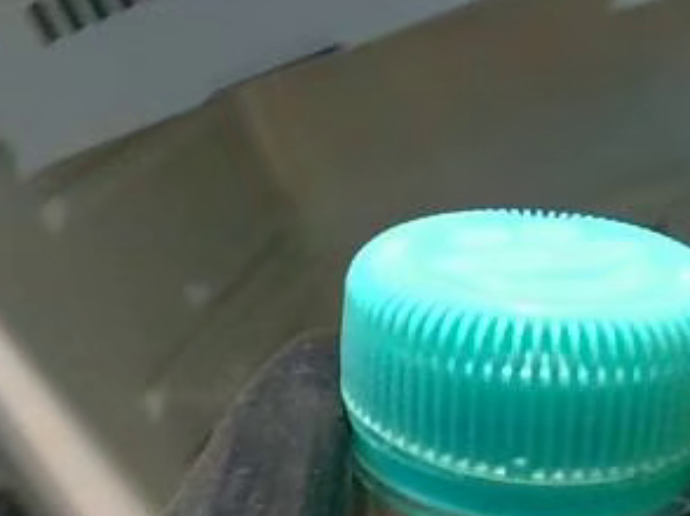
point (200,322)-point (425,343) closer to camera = point (425,343)
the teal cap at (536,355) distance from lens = 0.063 metres
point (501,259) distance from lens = 0.072 metres
